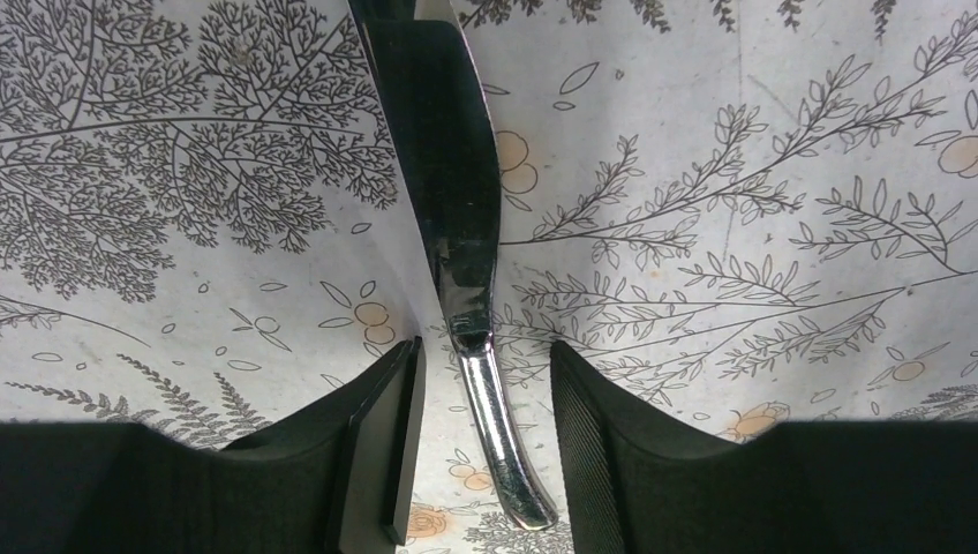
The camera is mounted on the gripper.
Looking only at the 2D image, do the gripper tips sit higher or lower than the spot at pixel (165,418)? Higher.
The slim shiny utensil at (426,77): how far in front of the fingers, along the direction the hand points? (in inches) 0.6 inches.
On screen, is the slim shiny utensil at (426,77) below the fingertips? No.
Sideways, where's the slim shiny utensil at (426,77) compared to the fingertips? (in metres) Left by 0.011 metres.
